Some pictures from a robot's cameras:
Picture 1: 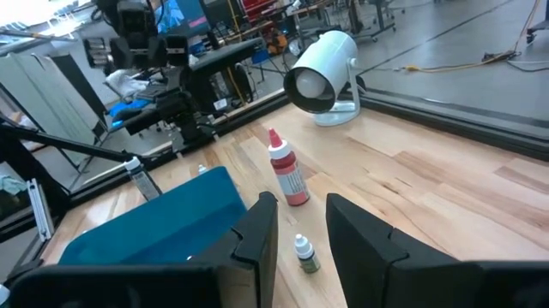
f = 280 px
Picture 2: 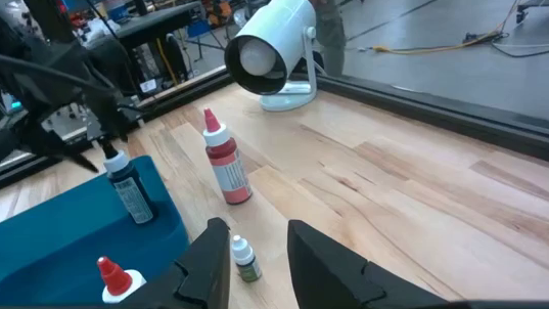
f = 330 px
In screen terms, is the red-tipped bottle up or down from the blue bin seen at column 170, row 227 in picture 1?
up

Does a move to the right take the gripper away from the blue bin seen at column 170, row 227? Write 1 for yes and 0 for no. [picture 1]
1

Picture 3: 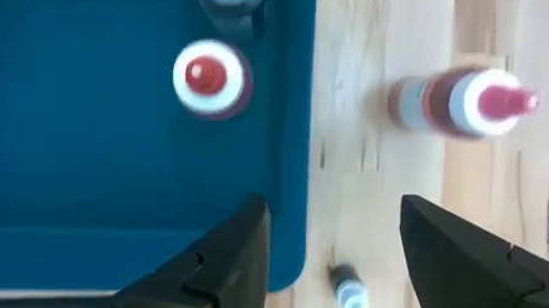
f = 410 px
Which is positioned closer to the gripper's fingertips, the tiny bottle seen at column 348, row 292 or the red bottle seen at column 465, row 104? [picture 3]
the red bottle

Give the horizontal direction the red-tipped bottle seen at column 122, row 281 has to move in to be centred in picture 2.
right

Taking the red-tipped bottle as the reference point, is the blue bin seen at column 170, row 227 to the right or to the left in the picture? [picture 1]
left

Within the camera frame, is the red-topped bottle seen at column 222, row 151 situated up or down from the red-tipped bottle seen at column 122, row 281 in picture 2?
up

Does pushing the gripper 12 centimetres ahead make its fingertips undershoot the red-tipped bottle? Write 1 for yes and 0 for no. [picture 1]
1

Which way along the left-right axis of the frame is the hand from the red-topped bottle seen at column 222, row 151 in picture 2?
right

